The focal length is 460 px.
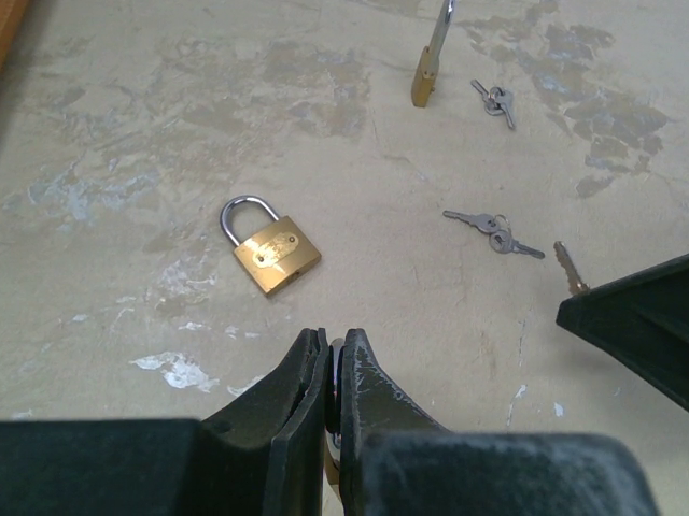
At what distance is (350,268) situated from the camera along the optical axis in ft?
0.856

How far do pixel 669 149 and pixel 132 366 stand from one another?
0.375 meters

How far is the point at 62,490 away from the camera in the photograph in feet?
0.102

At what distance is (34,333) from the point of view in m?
0.230

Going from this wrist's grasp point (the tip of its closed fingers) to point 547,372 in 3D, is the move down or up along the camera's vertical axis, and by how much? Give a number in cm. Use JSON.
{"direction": "down", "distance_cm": 3.6}

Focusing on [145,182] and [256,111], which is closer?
[145,182]

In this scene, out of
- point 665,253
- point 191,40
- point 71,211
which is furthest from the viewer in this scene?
point 191,40

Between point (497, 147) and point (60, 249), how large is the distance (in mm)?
269

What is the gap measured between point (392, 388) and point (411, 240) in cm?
18.6

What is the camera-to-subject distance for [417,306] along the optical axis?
255 mm

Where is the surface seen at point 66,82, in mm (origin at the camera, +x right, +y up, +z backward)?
(-174, 110, -295)

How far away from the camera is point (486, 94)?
0.325 metres

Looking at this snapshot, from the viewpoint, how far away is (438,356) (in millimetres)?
244

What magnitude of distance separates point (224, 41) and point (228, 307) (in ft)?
0.638

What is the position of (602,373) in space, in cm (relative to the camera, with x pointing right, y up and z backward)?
(14.3, -6.4, -24.9)

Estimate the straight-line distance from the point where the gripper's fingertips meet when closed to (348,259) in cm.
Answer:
11.8

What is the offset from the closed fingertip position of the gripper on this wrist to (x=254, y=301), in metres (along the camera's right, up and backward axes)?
(-0.045, 0.003, -0.100)

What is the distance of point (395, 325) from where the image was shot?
9.83 inches

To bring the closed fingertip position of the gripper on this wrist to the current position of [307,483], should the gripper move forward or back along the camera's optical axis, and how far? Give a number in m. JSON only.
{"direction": "back", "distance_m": 0.081}

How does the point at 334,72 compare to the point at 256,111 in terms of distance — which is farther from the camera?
the point at 334,72

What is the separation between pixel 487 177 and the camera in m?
0.296

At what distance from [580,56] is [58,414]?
1.368 ft

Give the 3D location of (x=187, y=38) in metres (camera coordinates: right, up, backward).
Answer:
(-0.107, 0.151, -0.321)

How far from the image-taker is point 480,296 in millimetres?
261

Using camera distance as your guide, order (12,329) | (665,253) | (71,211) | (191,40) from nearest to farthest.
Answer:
(12,329) < (71,211) < (665,253) < (191,40)

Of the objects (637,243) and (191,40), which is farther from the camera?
(191,40)

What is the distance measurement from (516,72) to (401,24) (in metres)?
0.094
